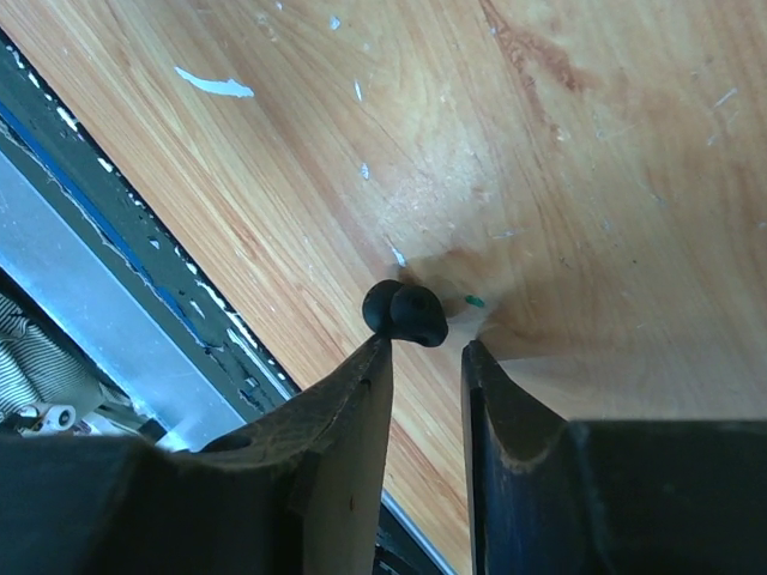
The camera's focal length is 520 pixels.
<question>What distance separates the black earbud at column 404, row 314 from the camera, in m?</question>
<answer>Roughly 0.144 m from the viewpoint.</answer>
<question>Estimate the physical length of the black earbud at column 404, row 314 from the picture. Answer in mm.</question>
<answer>It's 25 mm long.</answer>
